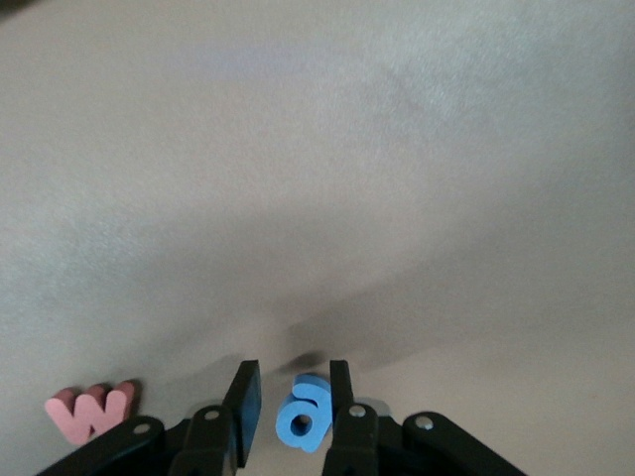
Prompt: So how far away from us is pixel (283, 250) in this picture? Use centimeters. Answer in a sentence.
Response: In this image, the depth of pixel (283, 250) is roughly 17.0 centimeters.

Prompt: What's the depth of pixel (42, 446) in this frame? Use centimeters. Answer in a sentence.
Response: In this image, the depth of pixel (42, 446) is roughly 18.1 centimeters.

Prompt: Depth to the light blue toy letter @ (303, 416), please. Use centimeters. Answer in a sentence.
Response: Looking through the camera, the light blue toy letter @ (303, 416) is about 16.4 centimeters away.

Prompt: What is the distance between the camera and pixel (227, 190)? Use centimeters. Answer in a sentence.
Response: Pixel (227, 190) has a depth from the camera of 16.5 centimeters.

